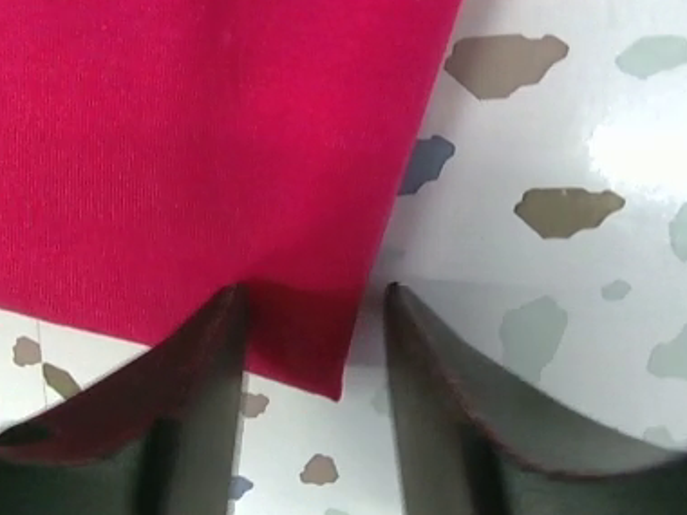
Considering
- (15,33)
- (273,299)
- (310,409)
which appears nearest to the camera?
(15,33)

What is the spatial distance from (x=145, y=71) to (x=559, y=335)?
0.314ft

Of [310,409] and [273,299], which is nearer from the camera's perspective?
[273,299]

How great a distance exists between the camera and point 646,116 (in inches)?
4.95

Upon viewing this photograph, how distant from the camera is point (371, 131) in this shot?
12.4cm

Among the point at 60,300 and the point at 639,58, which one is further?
the point at 60,300

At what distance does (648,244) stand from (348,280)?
0.057 meters

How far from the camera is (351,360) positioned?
162mm

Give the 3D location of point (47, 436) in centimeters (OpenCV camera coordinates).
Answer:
(-3.0, 1.8, 7.2)

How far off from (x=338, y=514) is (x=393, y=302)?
7.1cm

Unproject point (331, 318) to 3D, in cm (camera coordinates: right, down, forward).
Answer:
(-0.2, 1.2, 14.5)

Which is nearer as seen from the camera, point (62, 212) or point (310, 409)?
point (62, 212)

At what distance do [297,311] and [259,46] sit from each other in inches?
2.12

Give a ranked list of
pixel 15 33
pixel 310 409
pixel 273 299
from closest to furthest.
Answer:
pixel 15 33, pixel 273 299, pixel 310 409

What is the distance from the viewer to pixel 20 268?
0.142 m

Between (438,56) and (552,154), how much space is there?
0.100 feet

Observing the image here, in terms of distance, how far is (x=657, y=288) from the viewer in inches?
5.47

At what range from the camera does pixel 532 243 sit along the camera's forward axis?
0.140 metres

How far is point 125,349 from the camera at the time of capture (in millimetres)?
175

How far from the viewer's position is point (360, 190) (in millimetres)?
130

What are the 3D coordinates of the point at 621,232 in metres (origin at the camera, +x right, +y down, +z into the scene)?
(0.052, -0.005, 0.136)

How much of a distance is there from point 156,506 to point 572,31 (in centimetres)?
10.0

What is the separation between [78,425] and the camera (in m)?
0.077
